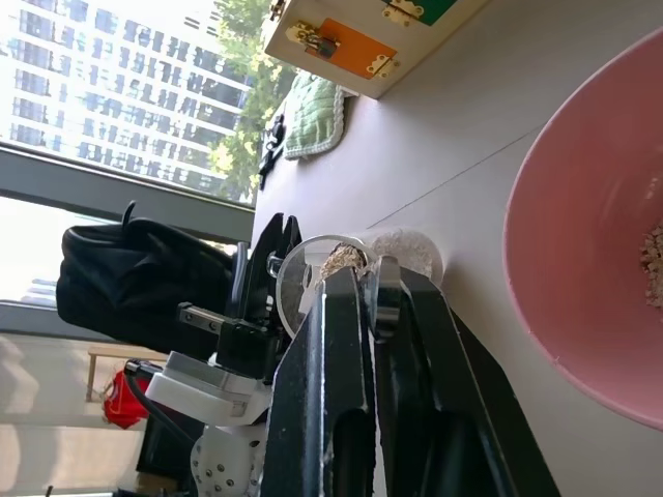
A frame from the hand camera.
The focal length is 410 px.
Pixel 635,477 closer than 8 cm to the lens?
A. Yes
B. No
B.
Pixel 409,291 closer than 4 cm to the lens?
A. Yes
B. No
B.
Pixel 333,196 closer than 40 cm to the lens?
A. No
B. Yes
A.
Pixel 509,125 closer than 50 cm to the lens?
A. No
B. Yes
B.
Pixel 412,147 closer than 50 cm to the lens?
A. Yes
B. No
A.
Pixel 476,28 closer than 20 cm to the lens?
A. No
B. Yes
A.
